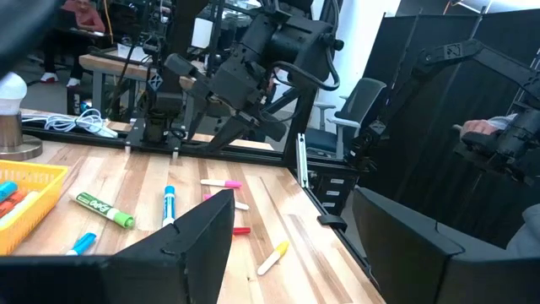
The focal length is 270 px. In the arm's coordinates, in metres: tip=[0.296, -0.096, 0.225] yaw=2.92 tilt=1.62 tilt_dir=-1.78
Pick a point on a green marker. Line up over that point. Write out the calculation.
Green marker: pixel (122, 219)
Spot straight below the gripper: below the image
Offset right in the image ≈ -0.196 m
Offset up in the image ≈ 0.257 m
Image right, in the arm's axes = (cos(yaw), sin(yaw)) = (cos(2.92), sin(2.92)) = (-0.976, 0.220)
Image up, in the arm's axes = (-sin(yaw), cos(yaw)) = (-0.220, -0.976)
Move = offset right × image right + offset up × image up = -0.196 × (-0.976, 0.220) + 0.257 × (-0.220, -0.976) = (0.135, -0.294) m
Goal = tip + move = (0.296, -0.096) + (0.135, -0.294) = (0.431, -0.390) m
Distance to move = √(0.135² + (-0.294)²) = 0.324 m
Already lined up (within 0.02 m)? 0.324 ≥ 0.02, so no
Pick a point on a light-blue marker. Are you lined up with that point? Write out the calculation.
Light-blue marker: pixel (170, 189)
Spot straight below the gripper: below the image
Offset right in the image ≈ -0.165 m
Offset up in the image ≈ 0.363 m
Image right, in the arm's axes = (cos(yaw), sin(yaw)) = (cos(2.92), sin(2.92)) = (-0.976, 0.220)
Image up, in the arm's axes = (-sin(yaw), cos(yaw)) = (-0.220, -0.976)
Move = offset right × image right + offset up × image up = -0.165 × (-0.976, 0.220) + 0.363 × (-0.220, -0.976) = (0.081, -0.391) m
Goal = tip + move = (0.296, -0.096) + (0.081, -0.391) = (0.377, -0.487) m
Distance to move = √(0.081² + (-0.391)²) = 0.399 m
Lined up (within 0.02 m)? 0.399 ≥ 0.02, so no
